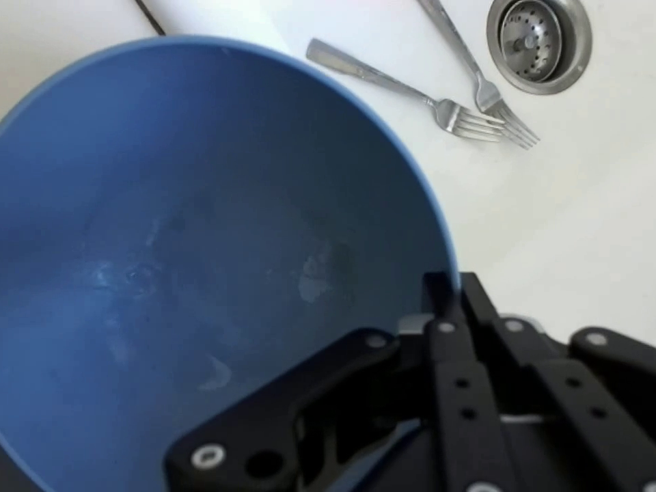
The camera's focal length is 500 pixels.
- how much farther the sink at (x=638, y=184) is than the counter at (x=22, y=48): 24cm
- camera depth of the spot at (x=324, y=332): 21cm
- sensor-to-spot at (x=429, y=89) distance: 45cm
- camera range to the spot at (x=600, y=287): 45cm
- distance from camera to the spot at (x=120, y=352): 20cm
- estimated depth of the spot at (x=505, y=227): 45cm
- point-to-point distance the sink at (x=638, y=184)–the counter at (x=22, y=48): 49cm
